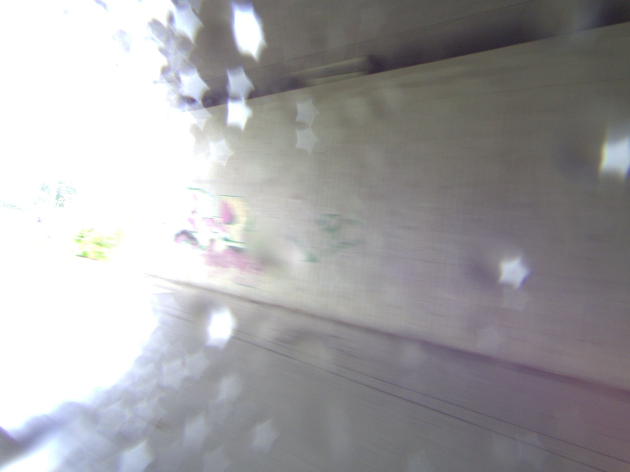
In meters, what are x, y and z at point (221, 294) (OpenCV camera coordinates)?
(-1.88, 1.14, 7.83)

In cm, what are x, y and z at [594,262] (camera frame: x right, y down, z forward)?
(347, 32, 469)

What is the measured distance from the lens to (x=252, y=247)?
7.80 m

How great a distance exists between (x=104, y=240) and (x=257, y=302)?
7.56 meters

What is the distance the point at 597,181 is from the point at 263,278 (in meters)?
5.57

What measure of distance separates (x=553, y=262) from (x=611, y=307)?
0.79m

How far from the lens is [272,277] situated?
7.46m

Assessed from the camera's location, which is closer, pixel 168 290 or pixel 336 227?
pixel 336 227

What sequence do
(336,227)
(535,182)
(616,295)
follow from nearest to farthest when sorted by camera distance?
(616,295), (535,182), (336,227)

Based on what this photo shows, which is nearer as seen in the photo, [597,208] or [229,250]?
[597,208]

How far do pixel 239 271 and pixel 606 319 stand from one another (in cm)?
610

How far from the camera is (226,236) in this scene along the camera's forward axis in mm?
8251

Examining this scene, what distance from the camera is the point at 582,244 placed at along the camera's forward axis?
4.77 metres

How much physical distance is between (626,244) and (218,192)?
23.1ft

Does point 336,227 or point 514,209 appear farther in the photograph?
point 336,227

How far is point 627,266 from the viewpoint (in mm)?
4505

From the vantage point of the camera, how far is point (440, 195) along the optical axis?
228 inches

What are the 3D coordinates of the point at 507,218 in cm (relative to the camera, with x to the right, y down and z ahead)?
(265, -23, 526)

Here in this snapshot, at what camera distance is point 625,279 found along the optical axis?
4.51 meters

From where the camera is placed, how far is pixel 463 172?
562 centimetres

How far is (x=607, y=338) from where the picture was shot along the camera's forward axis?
15.0 feet

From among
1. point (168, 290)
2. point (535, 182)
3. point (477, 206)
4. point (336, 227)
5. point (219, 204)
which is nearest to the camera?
point (535, 182)

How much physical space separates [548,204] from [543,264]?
0.77 meters
